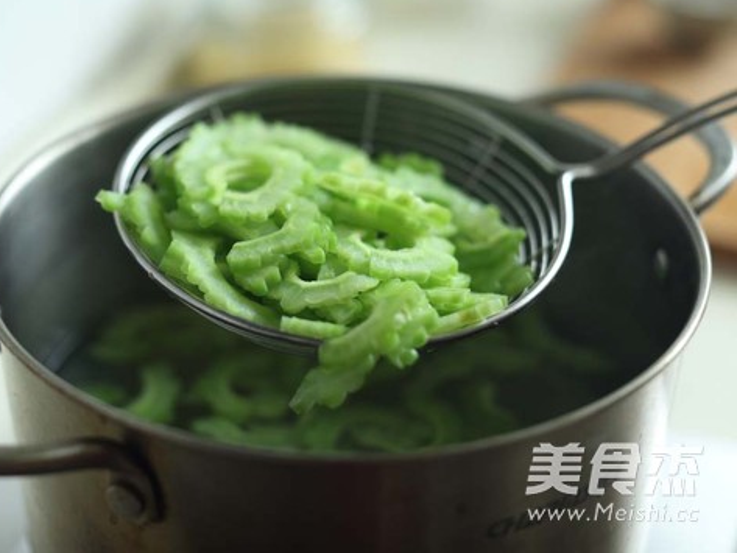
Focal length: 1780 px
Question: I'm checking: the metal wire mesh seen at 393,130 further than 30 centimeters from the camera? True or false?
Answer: True.

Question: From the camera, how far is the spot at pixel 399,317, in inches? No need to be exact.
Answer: Approx. 19 inches.

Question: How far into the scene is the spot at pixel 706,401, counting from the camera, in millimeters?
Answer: Approx. 610 millimeters.

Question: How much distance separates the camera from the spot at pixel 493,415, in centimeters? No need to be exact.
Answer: Approx. 58 centimeters.

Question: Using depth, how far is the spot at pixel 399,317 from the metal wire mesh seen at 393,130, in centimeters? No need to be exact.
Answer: Approx. 16 centimeters.

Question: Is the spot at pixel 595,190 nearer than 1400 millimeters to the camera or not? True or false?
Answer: True.

